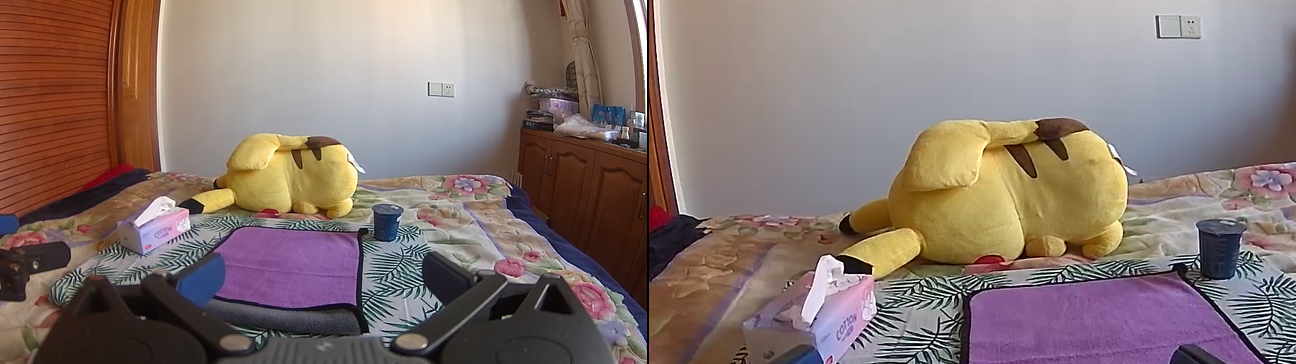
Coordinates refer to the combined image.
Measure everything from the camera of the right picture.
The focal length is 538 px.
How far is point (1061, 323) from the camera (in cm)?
56.3
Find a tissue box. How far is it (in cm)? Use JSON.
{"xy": [822, 318], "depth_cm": 49.0}
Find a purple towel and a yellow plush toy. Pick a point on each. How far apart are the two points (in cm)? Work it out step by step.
Purple towel: at (1096, 338), depth ≈ 52.6 cm
Yellow plush toy: at (1002, 194), depth ≈ 81.5 cm
Difference across the image ≈ 18.7 cm
Depth difference = 81.5 - 52.6 = 28.9 cm
Total distance = √(difference across the image² + depth difference²) = √(18.7² + 28.9²) = 34.4 cm
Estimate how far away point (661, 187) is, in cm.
166.4
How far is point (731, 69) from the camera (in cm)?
169.7
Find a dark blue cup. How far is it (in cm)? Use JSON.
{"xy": [1218, 250], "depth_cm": 64.4}
